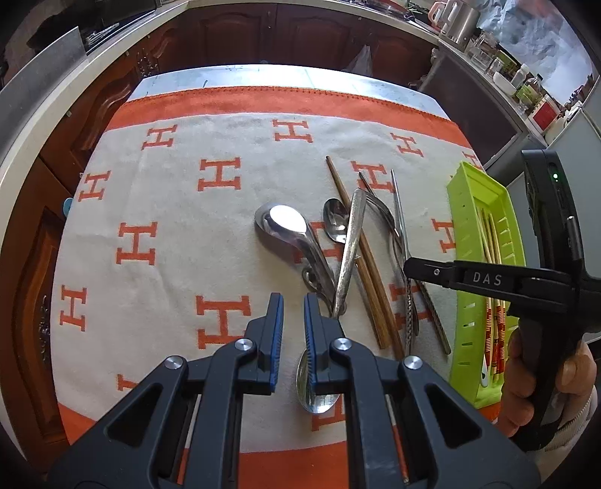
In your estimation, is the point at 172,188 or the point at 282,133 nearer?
the point at 172,188

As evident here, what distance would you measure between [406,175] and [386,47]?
0.908m

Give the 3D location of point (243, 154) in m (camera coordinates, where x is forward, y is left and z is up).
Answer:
(0.245, 0.058, 0.093)

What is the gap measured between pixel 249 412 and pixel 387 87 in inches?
22.35

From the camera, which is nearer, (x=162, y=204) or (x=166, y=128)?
(x=162, y=204)

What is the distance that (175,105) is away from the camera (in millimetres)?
273

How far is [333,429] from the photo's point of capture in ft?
0.471

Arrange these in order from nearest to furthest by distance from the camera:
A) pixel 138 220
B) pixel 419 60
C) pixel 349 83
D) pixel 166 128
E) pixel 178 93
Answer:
pixel 138 220
pixel 166 128
pixel 178 93
pixel 349 83
pixel 419 60

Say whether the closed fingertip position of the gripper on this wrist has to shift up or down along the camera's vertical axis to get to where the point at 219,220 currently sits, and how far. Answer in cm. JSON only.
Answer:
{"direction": "up", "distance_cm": 4.9}

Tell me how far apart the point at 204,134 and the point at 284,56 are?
0.813 m

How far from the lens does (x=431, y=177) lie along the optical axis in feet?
0.912

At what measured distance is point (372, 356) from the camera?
7.0cm

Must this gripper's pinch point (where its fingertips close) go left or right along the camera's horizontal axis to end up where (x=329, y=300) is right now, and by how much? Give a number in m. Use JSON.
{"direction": "right", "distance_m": 0.030}

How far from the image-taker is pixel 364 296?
0.198 metres

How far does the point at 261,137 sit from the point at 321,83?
0.194 m

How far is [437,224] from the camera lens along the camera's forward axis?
0.803ft

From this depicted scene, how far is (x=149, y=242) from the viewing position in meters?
0.189

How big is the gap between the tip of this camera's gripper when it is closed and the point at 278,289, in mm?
62

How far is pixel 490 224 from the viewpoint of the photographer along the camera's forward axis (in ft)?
0.854

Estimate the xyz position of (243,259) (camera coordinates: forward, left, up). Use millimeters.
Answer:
(197, 44, -20)

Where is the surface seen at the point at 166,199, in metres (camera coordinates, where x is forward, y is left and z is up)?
(0.210, 0.131, 0.038)

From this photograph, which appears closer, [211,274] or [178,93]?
[211,274]

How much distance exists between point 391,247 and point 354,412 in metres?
0.198

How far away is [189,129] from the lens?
0.253m

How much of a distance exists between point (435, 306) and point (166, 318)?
25.8 cm

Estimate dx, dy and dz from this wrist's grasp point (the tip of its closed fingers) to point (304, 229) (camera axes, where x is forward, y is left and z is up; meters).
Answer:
(0.061, -0.009, 0.040)

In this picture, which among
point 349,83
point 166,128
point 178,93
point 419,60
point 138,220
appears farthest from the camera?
point 419,60
